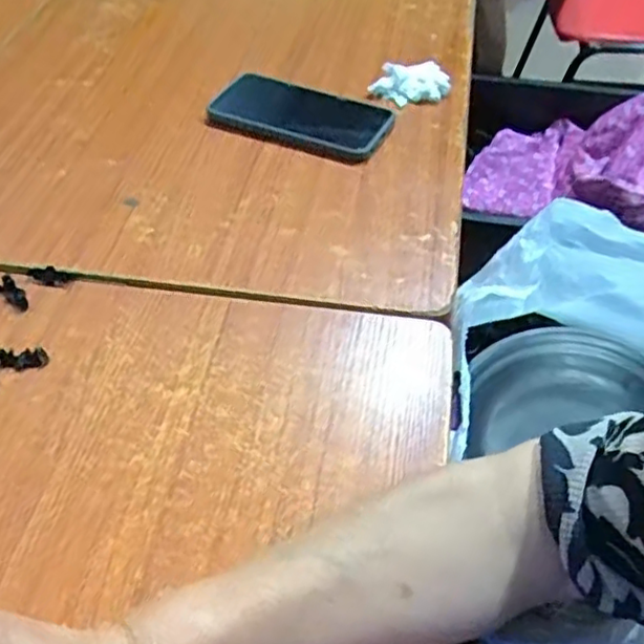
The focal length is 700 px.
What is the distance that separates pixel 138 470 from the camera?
412 mm

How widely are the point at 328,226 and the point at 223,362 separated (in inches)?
5.95

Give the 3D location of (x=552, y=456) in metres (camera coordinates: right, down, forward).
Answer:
(0.109, 0.064, 0.332)

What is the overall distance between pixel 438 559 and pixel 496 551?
2.8 centimetres

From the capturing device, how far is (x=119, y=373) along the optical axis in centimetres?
46.0

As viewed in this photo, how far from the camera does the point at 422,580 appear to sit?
318 mm

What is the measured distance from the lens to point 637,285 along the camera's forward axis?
2.049 feet

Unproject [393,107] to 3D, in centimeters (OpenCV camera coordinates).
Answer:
(7.1, -21.2, 69.1)

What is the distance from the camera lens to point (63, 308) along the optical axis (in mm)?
499

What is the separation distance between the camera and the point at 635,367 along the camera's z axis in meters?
0.63

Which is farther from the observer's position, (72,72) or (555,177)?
(555,177)

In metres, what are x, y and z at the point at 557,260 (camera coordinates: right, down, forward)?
(0.203, -0.053, 0.604)

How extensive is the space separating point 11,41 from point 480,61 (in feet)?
3.08

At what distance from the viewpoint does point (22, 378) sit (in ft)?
1.51

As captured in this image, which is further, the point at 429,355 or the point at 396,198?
the point at 396,198

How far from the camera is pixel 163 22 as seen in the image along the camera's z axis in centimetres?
83.1

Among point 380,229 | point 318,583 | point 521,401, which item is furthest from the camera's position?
point 521,401

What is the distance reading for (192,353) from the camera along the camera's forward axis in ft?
1.54

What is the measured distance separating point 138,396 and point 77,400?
0.129ft

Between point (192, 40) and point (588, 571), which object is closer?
point (588, 571)

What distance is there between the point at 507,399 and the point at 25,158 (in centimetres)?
48.9

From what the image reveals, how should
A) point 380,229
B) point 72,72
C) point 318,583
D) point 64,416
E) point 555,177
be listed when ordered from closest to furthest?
1. point 318,583
2. point 64,416
3. point 380,229
4. point 72,72
5. point 555,177

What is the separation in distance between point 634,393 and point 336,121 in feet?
1.18
